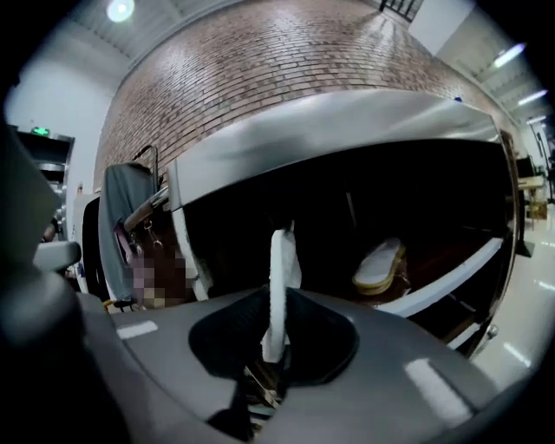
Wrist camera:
Q1. Answer this for the image: the spot at (x=183, y=137) closer to the camera than the spot at (x=162, y=267)? Write 1 for yes and 0 for no.
A1. 0

Q2. What depth does the camera see the spot at (x=282, y=123) at?
A2. about 4.7 inches

Q3. Find the depth of the spot at (x=231, y=172).
A3. about 5.2 inches

Q4. How far is the spot at (x=195, y=167) from the spot at (x=194, y=280)?
A4. about 6.0 inches

Q5. Give me the direct distance from the spot at (x=186, y=121) to the spot at (x=162, y=267).
A5. about 38.5 inches

